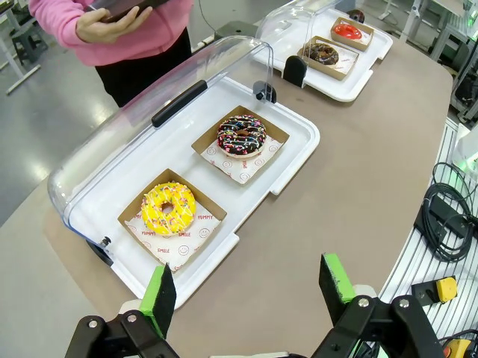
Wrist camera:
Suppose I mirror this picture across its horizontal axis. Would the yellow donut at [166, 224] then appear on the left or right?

left

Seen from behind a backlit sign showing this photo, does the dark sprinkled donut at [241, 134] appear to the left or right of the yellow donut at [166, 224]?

left

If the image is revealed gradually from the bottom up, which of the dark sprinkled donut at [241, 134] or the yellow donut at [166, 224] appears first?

the yellow donut

